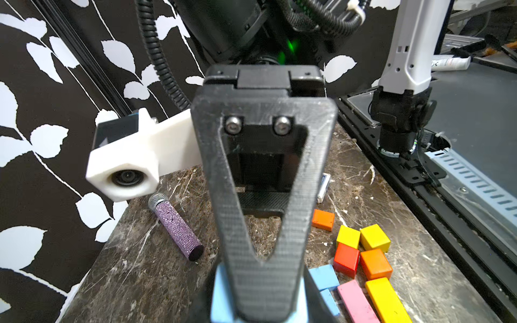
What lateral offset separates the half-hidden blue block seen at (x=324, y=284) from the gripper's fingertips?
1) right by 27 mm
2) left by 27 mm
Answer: 1
